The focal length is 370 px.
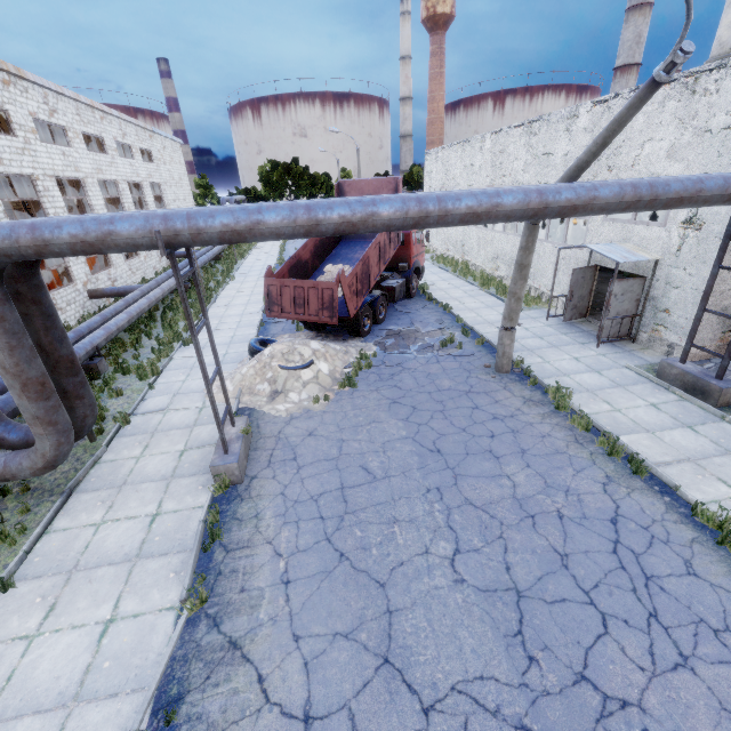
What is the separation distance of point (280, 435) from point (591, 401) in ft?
27.3

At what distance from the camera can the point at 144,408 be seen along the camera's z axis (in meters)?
10.9

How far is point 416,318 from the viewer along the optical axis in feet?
55.2

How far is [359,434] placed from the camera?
9.15m

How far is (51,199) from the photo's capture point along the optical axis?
18344 millimetres

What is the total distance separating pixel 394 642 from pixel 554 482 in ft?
14.5

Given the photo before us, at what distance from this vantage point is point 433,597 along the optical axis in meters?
5.45

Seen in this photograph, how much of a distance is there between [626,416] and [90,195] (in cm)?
2861

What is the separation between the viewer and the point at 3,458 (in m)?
7.00

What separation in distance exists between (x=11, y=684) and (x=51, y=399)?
4202 millimetres

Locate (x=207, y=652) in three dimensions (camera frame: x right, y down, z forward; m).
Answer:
(-2.15, 3.90, 4.96)

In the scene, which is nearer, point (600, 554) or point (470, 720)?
point (470, 720)

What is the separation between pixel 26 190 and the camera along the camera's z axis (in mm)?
17984

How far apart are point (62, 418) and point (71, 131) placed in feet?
74.2

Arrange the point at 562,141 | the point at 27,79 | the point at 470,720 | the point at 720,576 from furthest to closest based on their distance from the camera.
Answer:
the point at 27,79 > the point at 562,141 > the point at 720,576 > the point at 470,720

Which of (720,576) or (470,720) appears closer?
(470,720)

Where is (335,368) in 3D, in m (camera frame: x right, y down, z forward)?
(-1.00, 0.09, 12.06)

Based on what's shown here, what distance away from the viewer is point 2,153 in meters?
15.6

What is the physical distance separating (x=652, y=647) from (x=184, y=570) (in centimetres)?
687

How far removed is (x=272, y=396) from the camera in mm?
10953

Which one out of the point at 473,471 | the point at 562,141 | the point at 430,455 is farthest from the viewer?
the point at 562,141

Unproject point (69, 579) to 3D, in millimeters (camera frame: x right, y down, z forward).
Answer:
(-4907, 3545, 6051)
